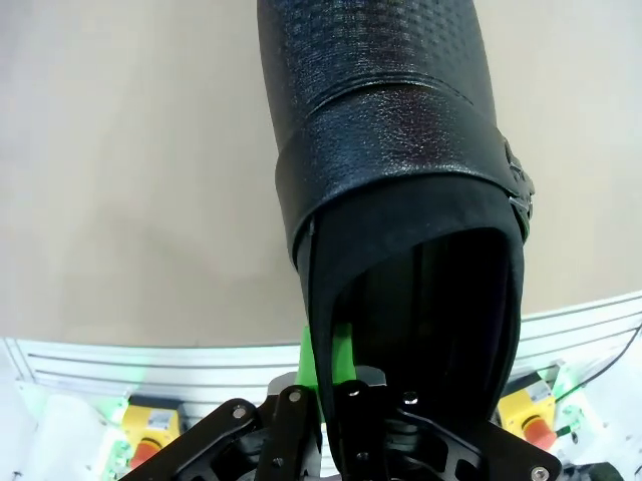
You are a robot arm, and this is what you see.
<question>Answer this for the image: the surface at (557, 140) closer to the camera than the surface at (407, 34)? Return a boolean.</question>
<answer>False</answer>
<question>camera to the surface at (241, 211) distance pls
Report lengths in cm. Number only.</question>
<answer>18.8</answer>
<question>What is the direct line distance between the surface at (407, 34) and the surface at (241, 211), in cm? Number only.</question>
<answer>12.9</answer>
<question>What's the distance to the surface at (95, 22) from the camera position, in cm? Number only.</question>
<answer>14.1</answer>
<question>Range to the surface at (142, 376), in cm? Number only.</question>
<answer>40.7</answer>
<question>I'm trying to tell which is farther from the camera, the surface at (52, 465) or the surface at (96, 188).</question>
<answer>surface at (52, 465)</answer>
